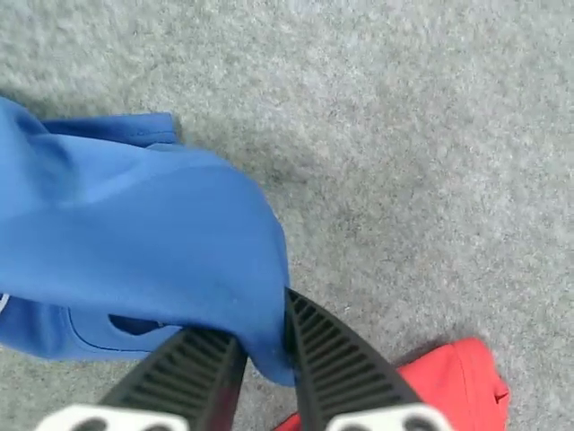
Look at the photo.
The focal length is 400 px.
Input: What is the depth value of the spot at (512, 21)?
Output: ~290 millimeters
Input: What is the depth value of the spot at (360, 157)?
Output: ~266 millimeters
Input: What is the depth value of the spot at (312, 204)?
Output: ~259 millimeters
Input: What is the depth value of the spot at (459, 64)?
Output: ~281 millimeters
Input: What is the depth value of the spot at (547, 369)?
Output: ~346 millimeters
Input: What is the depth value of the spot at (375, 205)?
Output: ~274 millimeters
